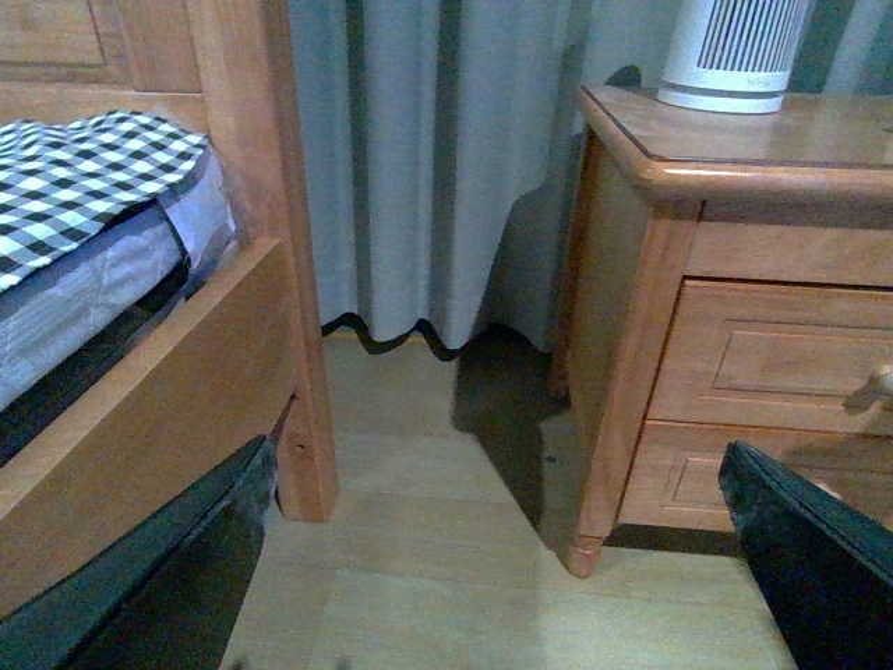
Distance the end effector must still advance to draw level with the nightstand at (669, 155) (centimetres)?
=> Approx. 33.0 centimetres
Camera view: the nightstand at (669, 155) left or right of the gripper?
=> Right
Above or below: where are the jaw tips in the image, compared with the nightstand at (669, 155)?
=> Below
